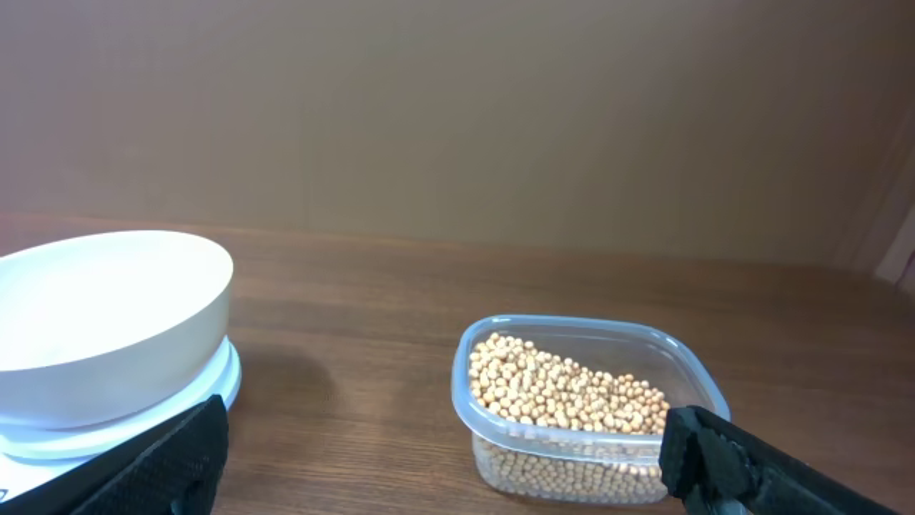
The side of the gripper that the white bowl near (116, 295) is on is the left.
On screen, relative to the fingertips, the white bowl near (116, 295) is higher.
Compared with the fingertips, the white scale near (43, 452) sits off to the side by 23.2 cm to the left.
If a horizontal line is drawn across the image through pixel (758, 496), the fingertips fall above it.
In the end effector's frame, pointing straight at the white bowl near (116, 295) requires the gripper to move down.
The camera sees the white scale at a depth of 25.9 cm.
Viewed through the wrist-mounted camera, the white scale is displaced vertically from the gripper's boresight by 13.7 cm down.
